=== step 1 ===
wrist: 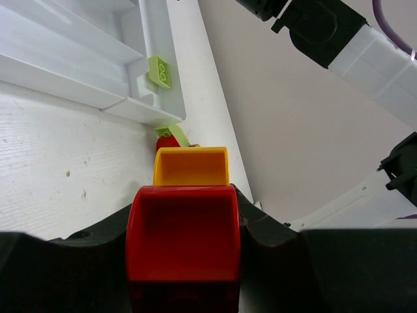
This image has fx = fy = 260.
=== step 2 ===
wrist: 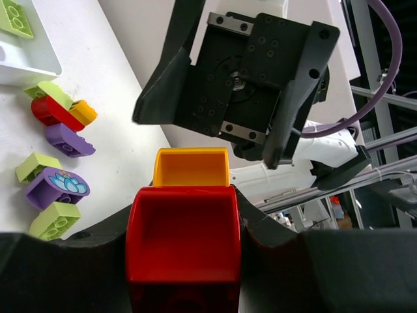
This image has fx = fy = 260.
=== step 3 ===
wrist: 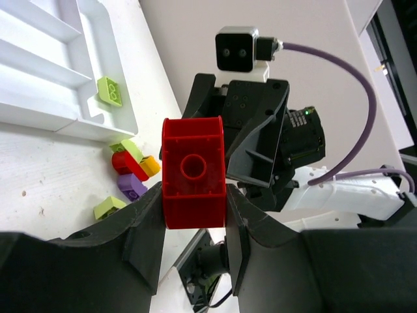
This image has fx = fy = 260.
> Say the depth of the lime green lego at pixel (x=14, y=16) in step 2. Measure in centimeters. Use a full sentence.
The range from the camera to the lime green lego at pixel (x=14, y=16) in step 2 is 33.4 centimeters.
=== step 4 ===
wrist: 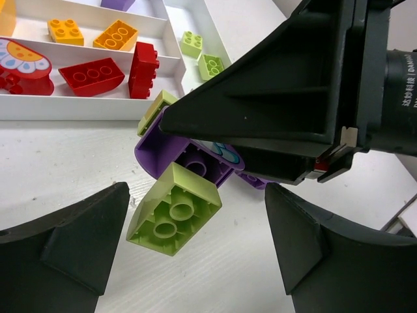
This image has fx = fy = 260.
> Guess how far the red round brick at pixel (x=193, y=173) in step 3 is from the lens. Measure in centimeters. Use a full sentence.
In camera coordinates, the red round brick at pixel (x=193, y=173) in step 3 has a depth of 13.7 centimeters.
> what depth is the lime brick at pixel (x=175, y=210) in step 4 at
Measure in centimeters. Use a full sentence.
The distance from the camera to the lime brick at pixel (x=175, y=210) in step 4 comes out to 13.6 centimeters.
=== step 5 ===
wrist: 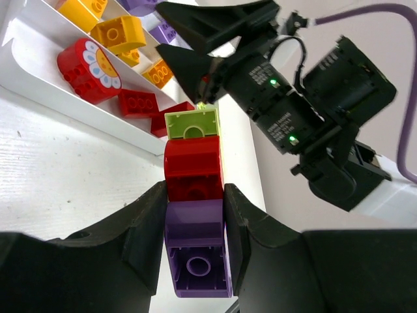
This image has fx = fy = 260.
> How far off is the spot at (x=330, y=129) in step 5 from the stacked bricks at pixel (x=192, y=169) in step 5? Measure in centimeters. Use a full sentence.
The distance of the stacked bricks at pixel (x=192, y=169) in step 5 from the spot at (x=330, y=129) in step 5 is about 17.4 centimeters.
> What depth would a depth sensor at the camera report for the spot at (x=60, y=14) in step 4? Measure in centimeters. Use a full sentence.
The spot at (x=60, y=14) in step 4 is at a depth of 32.4 centimeters.
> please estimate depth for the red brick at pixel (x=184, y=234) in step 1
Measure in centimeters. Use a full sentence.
The distance from the camera to the red brick at pixel (x=184, y=234) in step 1 is 8.5 centimeters.
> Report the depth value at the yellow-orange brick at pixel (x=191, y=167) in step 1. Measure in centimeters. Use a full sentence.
The yellow-orange brick at pixel (x=191, y=167) in step 1 appears at a camera distance of 12.0 centimeters.
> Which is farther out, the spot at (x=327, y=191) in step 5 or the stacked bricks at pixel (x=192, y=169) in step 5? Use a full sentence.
Seen from the camera, of the spot at (x=327, y=191) in step 5 and the stacked bricks at pixel (x=192, y=169) in step 5 the further one is the spot at (x=327, y=191) in step 5.
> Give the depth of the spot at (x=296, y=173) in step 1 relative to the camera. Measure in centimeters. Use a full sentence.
Along the camera's viewing axis, the spot at (x=296, y=173) in step 1 is 75.3 centimeters out.
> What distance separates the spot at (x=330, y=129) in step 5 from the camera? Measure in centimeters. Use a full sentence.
The z-distance from the camera to the spot at (x=330, y=129) in step 5 is 25.0 centimeters.
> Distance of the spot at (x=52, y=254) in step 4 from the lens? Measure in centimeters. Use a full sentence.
The range from the camera to the spot at (x=52, y=254) in step 4 is 7.8 centimeters.
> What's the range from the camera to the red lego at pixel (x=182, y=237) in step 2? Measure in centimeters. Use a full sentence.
The red lego at pixel (x=182, y=237) in step 2 lies at roughly 8.5 centimeters from the camera.
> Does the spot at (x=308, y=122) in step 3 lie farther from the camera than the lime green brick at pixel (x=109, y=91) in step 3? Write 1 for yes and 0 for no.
0
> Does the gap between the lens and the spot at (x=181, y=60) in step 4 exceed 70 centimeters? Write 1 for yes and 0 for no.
0
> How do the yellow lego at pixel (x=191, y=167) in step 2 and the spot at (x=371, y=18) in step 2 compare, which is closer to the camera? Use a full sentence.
When the yellow lego at pixel (x=191, y=167) in step 2 and the spot at (x=371, y=18) in step 2 are compared by distance to the camera, the closer is the yellow lego at pixel (x=191, y=167) in step 2.
